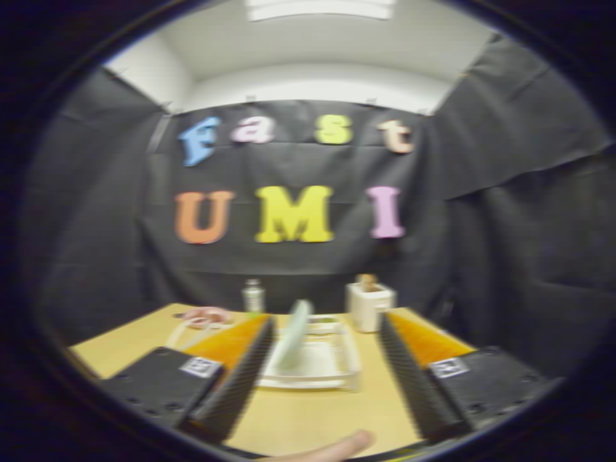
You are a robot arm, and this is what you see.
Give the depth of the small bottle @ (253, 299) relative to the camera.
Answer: ~0.676 m
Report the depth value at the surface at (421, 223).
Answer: ~1.021 m
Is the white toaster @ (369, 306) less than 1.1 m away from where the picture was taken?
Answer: yes
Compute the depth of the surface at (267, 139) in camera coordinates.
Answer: ~1.018 m
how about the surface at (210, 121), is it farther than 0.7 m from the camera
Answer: yes
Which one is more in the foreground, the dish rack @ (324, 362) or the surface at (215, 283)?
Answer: the dish rack @ (324, 362)
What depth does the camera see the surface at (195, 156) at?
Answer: ~0.989 m
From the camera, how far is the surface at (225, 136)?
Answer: ~1.012 m
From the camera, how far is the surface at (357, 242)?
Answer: ~0.992 m
